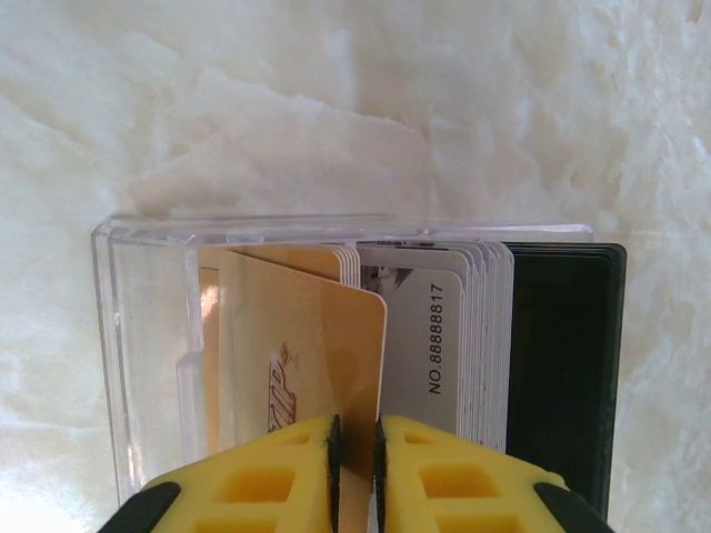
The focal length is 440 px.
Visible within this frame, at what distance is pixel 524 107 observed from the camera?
0.607 ft

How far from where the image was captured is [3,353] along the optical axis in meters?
0.110

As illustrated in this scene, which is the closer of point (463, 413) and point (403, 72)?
point (463, 413)

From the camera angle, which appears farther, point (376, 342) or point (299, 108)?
point (299, 108)

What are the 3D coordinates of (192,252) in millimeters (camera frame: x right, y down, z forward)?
(-48, -6, 128)

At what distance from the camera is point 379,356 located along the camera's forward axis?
79 millimetres

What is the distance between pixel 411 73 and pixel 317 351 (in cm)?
11.4

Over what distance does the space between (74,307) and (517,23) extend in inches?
7.49

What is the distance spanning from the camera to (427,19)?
0.515ft

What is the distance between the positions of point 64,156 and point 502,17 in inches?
6.46

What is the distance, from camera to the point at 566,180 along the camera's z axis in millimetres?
203

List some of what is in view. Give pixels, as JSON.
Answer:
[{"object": "clear plastic box", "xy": [144, 333]}]

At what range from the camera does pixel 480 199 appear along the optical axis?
7.07 inches

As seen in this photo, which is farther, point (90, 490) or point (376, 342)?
point (90, 490)

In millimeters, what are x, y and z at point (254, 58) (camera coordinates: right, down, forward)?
(-30, -64, 130)

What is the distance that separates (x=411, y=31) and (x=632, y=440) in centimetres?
26.1

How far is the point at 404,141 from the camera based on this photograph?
159mm

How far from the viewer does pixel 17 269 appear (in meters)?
0.109
